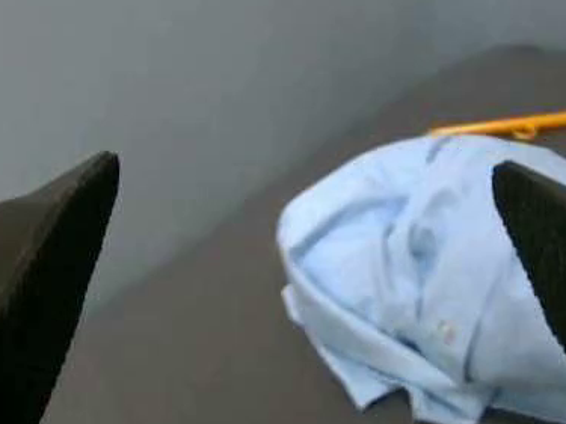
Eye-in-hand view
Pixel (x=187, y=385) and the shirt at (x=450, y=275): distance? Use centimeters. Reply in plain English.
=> distance from pixel (x=187, y=385) to the shirt at (x=450, y=275) is roughly 25.8 centimetres
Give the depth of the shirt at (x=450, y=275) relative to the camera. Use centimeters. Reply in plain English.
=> The shirt at (x=450, y=275) sits 35.0 centimetres from the camera.
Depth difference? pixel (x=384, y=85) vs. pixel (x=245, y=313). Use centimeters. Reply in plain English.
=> Pixel (x=384, y=85) is more remote from the camera than pixel (x=245, y=313) by 24.3 centimetres.
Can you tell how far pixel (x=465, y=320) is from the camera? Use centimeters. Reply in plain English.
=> Measured from the camera, pixel (x=465, y=320) is 34.1 centimetres away.
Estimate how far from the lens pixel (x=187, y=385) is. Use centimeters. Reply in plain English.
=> From where the picture was taken, pixel (x=187, y=385) is about 47.1 centimetres away.
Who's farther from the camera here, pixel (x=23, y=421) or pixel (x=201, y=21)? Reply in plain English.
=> In this photo, of pixel (x=23, y=421) and pixel (x=201, y=21), the more distant one is pixel (x=201, y=21).
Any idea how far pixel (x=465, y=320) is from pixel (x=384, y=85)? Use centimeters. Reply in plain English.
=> Pixel (x=384, y=85) lies at a distance from pixel (x=465, y=320) of about 46.4 centimetres.
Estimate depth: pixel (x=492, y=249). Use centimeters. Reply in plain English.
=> From the lens, pixel (x=492, y=249) is about 34.4 centimetres away.
